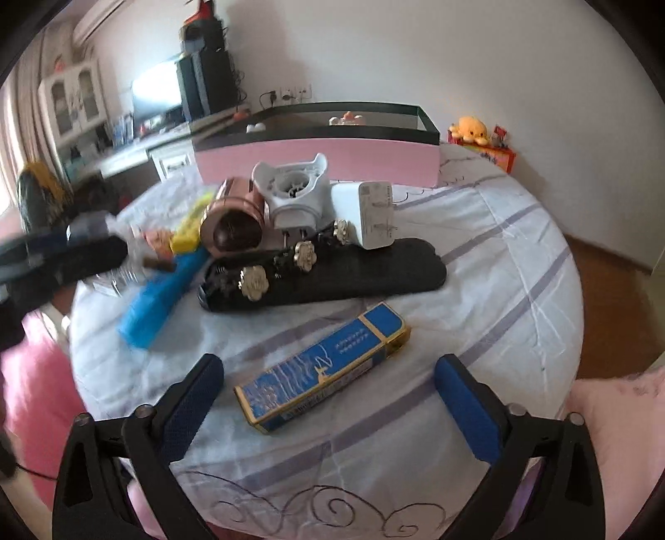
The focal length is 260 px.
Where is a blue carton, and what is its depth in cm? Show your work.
Location: (324, 366)
Edge pixels: (311, 345), (338, 391)
Size in pixels = √((338 - 311)² + (391 - 345)²) = 53 px
Physical size ≈ 2.2 cm
Depth = focal length · physical size / size in pixels = 260 · 2.2 / 53 = 10.8 cm
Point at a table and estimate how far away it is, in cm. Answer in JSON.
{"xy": [499, 266], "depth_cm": 14.5}
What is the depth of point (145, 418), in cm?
5.7
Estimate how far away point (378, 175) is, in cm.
23.8
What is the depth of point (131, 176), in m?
1.669
